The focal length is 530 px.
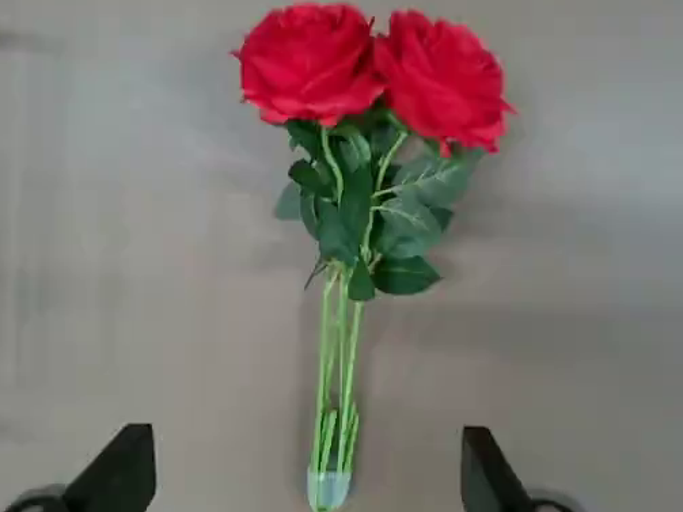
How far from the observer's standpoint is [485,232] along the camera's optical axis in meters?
0.418

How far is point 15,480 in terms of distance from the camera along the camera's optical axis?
1.511 feet

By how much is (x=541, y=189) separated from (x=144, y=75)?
0.318 meters

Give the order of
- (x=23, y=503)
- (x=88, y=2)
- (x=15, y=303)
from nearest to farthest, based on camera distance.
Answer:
1. (x=23, y=503)
2. (x=88, y=2)
3. (x=15, y=303)

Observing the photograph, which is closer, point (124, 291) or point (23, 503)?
point (23, 503)

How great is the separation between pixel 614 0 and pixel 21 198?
480mm

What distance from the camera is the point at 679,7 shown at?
387mm

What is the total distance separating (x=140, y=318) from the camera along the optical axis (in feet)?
1.422

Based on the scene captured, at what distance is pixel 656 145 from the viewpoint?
1.325ft

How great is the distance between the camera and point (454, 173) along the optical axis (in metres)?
0.315

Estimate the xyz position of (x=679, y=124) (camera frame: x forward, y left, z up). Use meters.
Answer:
(0.401, -0.258, 0.101)

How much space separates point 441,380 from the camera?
0.439 metres

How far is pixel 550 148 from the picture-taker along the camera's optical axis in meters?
0.406

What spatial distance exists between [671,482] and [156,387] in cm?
45.0

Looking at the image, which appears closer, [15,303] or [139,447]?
[139,447]

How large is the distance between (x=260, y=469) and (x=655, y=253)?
0.373 m

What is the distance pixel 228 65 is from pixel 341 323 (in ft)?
0.718

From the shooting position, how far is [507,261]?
0.421m

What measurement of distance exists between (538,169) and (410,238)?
0.443ft

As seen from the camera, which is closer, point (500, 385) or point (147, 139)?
point (147, 139)

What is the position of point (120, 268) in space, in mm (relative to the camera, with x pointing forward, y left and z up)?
(427, 180, -10)

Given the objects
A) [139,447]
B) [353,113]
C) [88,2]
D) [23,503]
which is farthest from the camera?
[88,2]

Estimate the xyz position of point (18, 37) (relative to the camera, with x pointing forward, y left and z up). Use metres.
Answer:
(0.398, 0.246, 0.166)
